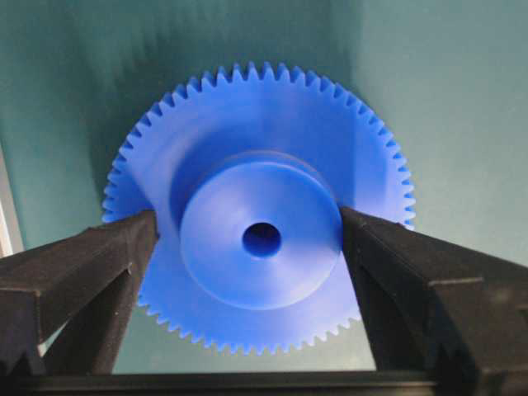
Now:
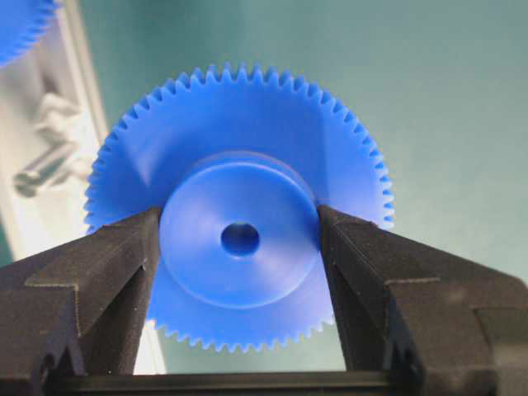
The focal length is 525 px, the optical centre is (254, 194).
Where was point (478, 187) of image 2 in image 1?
out of view
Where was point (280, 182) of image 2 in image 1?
moved
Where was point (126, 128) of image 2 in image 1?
moved
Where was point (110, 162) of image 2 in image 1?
moved
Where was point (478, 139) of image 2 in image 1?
out of view
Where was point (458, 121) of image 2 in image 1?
out of view
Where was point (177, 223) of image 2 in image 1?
moved
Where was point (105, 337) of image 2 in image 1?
on the gripper
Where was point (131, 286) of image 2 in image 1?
on the gripper
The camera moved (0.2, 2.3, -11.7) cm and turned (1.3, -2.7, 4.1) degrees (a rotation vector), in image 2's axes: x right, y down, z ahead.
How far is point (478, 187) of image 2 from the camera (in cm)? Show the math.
In image 1: out of view, so can't triangulate
Depth by eye ≈ 31.1 cm
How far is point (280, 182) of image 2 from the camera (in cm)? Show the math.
In image 1: it moved, so can't triangulate
Depth by eye ≈ 15.2 cm
